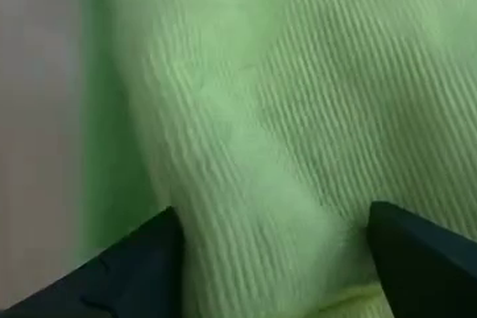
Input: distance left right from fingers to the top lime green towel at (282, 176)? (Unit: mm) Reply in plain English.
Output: Best guess: 3 millimeters to the left.
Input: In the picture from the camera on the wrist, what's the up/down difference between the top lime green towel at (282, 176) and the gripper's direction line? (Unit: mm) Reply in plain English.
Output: 10 millimeters up in the wrist view.
